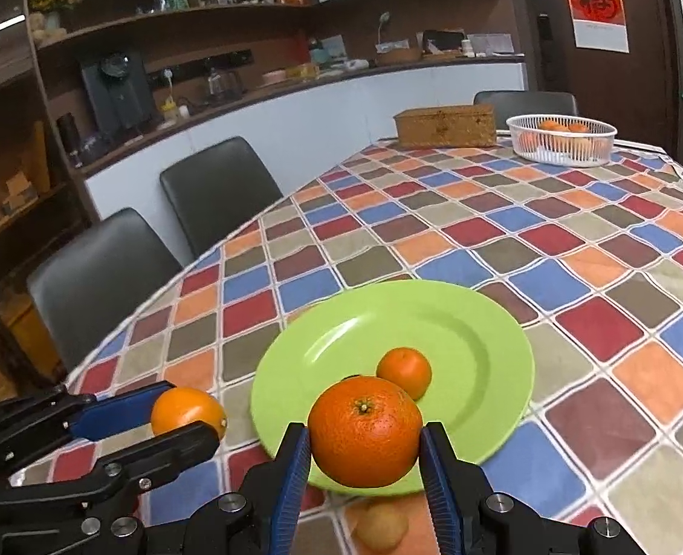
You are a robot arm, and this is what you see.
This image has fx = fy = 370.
Question: The spot at (263, 160) vs the spot at (60, 462), which is nearer the lens?
Answer: The spot at (60, 462).

Question: The spot at (235, 83) vs the spot at (159, 387), which is nearer the lens?
Answer: The spot at (159, 387).

Question: The spot at (164, 216) vs the spot at (637, 186), which is nearer the lens?
Answer: The spot at (637, 186).

Question: Tell me if the spot at (90, 185) is nearer to the camera than 60 centimeters. Answer yes or no.
Answer: No.

